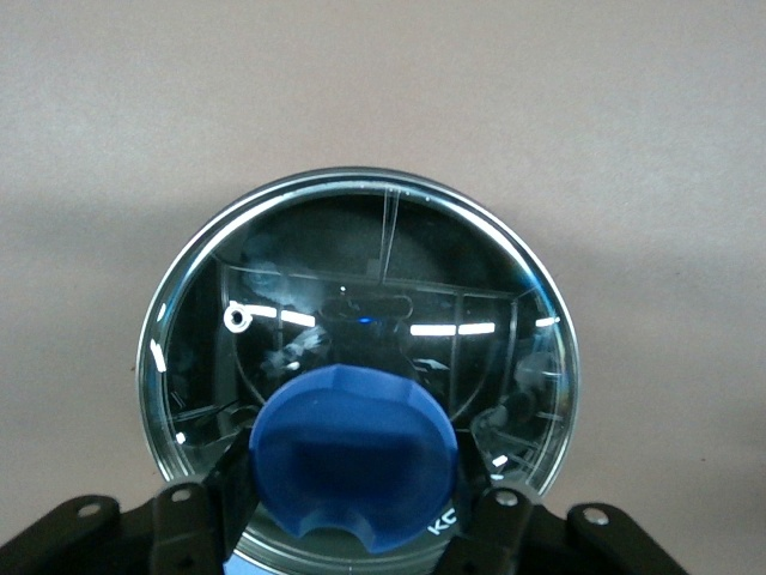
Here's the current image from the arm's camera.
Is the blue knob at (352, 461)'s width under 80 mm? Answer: Yes
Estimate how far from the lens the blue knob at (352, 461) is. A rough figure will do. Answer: 137 mm
